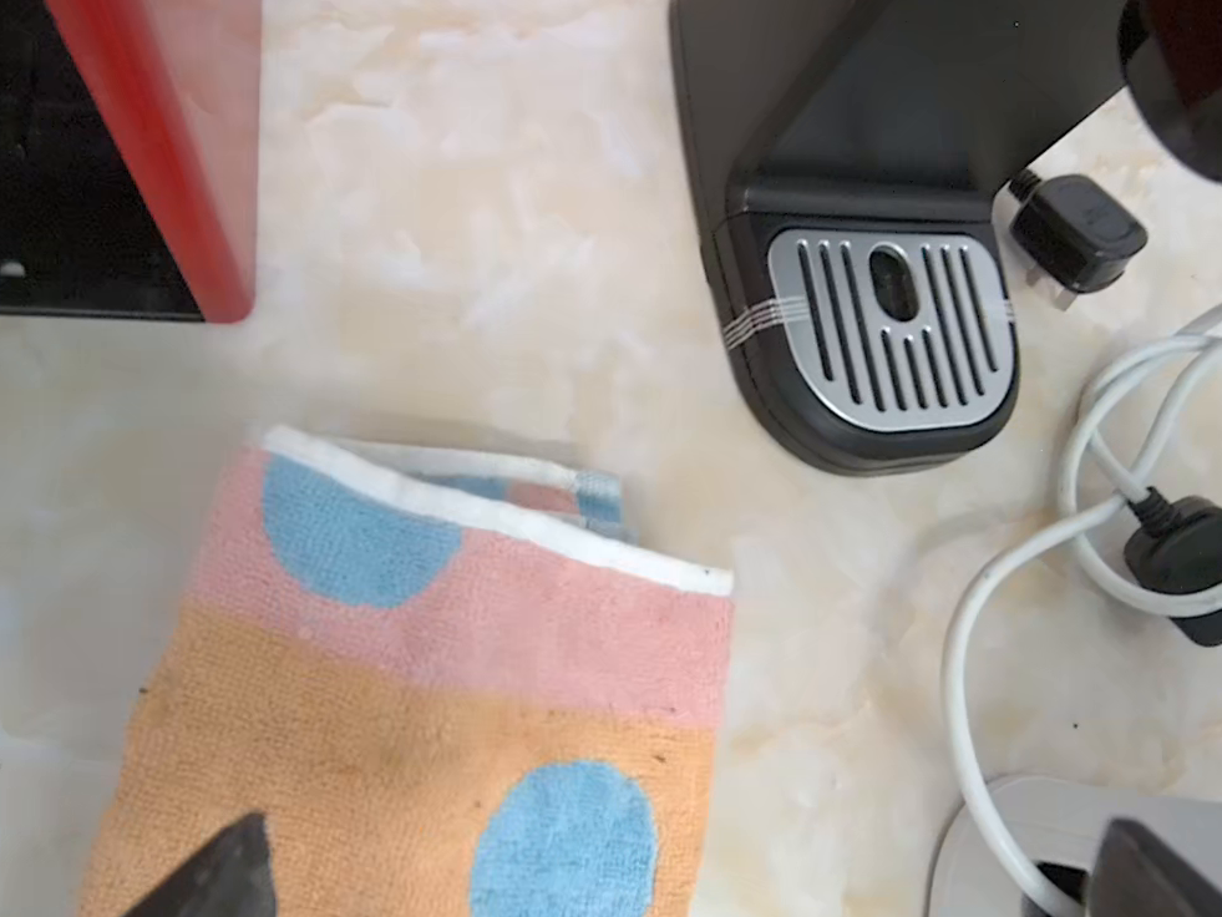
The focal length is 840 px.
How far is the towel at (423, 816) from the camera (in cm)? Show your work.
Physical size ≈ 12.2 cm
Edges: (122, 772), (697, 857)
Apparent size = √((697 - 122)² + (857 - 772)²) = 581 px
Depth = focal length · physical size / apparent size = 840 · 12.2 / 581 = 17.6 cm
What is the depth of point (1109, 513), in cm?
31.8
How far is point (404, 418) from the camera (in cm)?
23.9
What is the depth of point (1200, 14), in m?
0.161
